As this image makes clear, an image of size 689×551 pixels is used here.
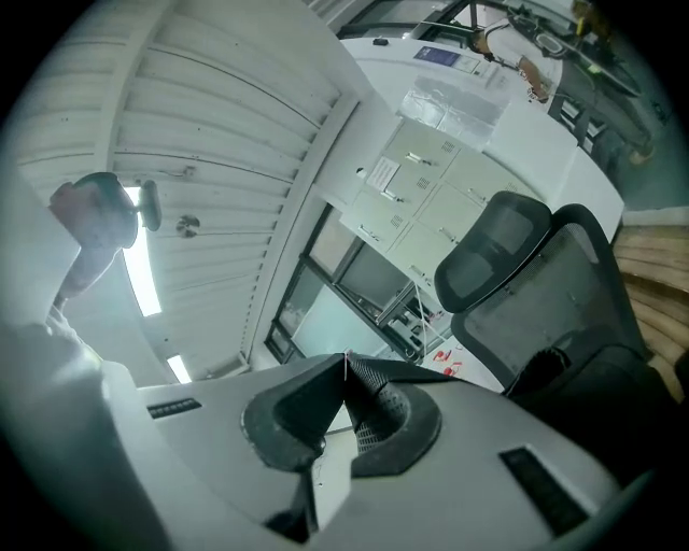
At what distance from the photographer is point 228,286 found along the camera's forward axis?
2.097m

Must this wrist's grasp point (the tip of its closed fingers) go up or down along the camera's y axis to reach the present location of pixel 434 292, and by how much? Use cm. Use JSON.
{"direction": "down", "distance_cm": 5.9}

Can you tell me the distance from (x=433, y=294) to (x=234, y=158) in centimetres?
197.9

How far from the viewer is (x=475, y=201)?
2.438ft

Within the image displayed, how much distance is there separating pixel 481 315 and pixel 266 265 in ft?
8.345

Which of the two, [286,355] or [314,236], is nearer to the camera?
[314,236]

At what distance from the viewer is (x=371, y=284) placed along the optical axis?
2047mm

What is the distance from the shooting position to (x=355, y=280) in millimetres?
2128

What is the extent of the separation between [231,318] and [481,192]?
3616 millimetres

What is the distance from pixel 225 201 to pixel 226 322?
2.183 m

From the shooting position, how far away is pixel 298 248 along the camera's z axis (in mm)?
2346

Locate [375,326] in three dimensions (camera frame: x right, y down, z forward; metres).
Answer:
(0.373, 0.657, 1.969)

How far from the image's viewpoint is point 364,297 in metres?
2.131

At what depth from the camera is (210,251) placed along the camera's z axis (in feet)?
5.089

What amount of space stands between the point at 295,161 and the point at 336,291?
66.62 inches

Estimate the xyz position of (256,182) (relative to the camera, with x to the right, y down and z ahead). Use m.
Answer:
(-0.942, -0.979, 1.476)

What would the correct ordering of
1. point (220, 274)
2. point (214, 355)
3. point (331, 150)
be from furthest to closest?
point (214, 355) → point (220, 274) → point (331, 150)

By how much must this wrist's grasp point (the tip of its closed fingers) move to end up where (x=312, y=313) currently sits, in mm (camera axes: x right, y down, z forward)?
(-524, 591, 2477)

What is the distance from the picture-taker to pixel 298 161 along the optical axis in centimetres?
166.9

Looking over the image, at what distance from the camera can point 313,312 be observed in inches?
100.92

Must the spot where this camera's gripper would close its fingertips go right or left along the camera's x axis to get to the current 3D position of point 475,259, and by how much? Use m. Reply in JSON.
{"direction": "right", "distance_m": 0.360}

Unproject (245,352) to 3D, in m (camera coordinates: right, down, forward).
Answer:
(-2.499, 1.970, 3.501)

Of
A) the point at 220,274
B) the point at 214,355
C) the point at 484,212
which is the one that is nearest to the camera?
the point at 484,212

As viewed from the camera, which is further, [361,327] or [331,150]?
[361,327]

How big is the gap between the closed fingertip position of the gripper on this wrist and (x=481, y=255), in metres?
0.459

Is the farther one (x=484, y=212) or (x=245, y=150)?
(x=245, y=150)

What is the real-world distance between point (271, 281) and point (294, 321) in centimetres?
91.1
